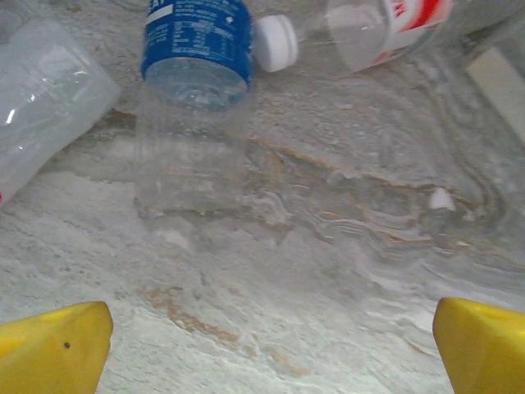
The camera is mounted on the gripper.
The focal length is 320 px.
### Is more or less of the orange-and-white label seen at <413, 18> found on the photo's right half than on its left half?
more

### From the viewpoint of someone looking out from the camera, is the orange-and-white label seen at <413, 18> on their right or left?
right

